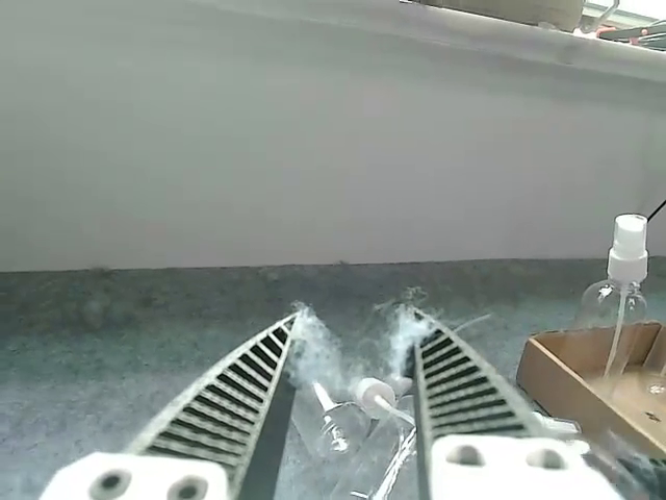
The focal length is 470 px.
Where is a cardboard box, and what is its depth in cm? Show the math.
Location: (560, 370)
Endpoints: (591, 330), (591, 440)
Apparent span = 440 − 330 = 110 px
True span ≈ 7.7 cm
Depth = focal length × true span / apparent span = 470 × 7.7 / 110 = 32.9 cm
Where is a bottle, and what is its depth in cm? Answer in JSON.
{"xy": [614, 302], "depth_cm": 32.9}
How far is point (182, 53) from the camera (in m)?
0.400
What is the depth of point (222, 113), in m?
0.431
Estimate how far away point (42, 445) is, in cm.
26.9
